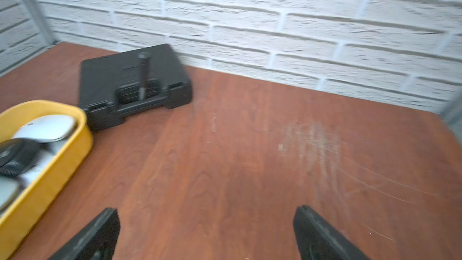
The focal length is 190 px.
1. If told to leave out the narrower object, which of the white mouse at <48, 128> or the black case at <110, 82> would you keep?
the black case
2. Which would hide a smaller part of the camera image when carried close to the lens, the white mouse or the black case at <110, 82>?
the white mouse
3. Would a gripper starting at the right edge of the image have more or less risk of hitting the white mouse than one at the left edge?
less
